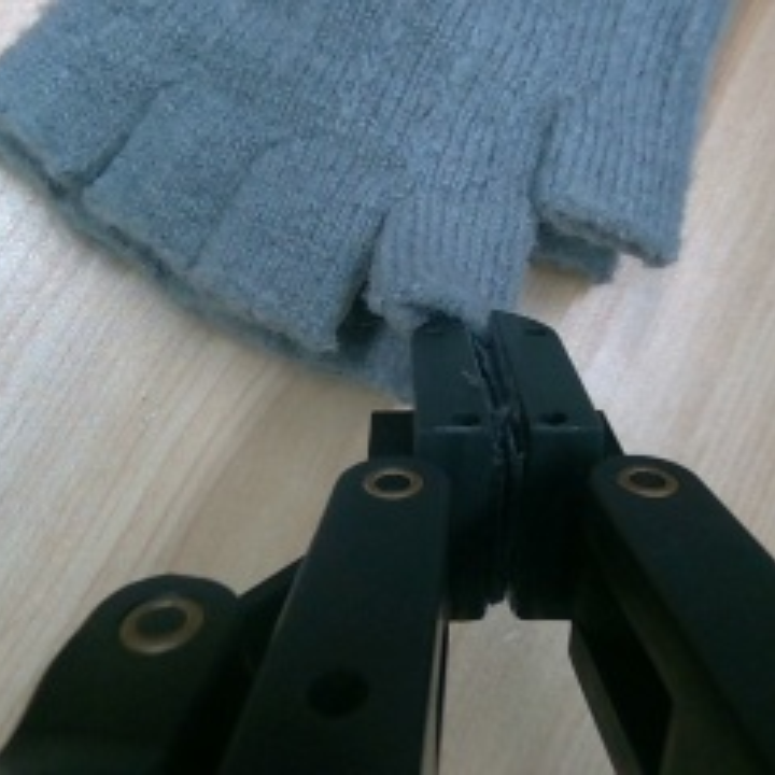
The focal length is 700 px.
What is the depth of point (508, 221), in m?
0.12
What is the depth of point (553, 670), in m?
0.14
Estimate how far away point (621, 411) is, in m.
0.14
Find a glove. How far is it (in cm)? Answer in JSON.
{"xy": [330, 153], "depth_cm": 12.0}
